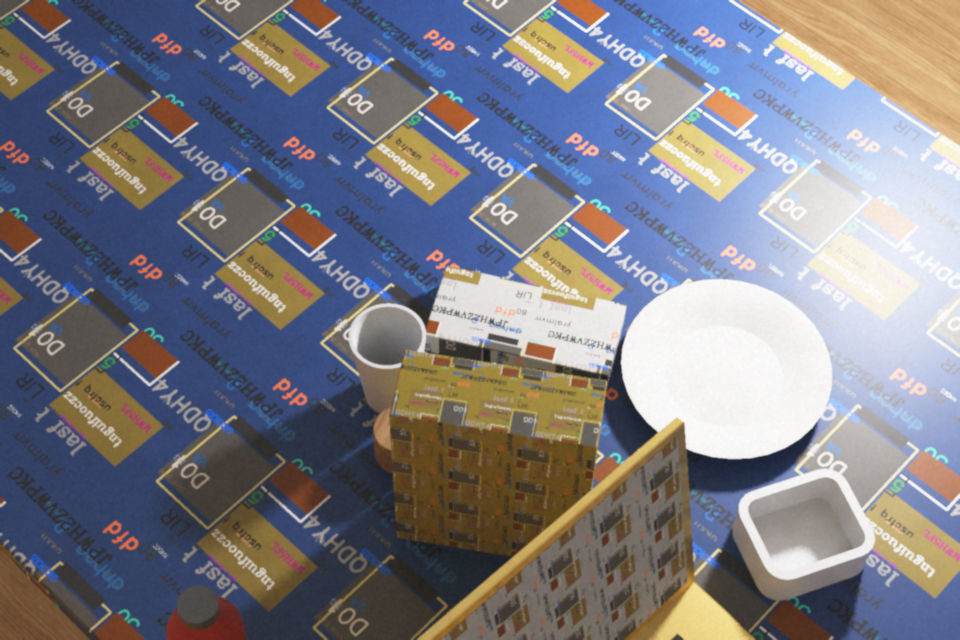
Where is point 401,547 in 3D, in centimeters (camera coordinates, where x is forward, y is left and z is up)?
(149.4, 6.7, -19.3)

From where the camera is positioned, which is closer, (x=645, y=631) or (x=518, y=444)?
(x=518, y=444)

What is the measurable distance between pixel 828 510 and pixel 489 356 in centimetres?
32.6

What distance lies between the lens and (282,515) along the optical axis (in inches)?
59.43

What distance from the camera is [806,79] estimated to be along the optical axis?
1785mm

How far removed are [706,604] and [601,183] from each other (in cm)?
45.1

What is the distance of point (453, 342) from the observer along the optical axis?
1577mm

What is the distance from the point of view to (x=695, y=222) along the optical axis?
5.527 ft

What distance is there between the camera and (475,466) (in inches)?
53.86

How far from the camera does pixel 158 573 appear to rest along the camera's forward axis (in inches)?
58.21

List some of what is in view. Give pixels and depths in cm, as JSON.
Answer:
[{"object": "box", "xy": [489, 450], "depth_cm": 134.3}]

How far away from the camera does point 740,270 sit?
65.15 inches

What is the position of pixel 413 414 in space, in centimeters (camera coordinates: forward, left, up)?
(132.4, 5.0, -7.1)

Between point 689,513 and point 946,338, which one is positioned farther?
point 946,338

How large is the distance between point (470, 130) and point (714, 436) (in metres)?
0.412

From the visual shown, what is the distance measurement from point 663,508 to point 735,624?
154mm

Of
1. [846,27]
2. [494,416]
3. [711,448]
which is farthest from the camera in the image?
[846,27]

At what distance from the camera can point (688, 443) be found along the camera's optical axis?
1.531 m
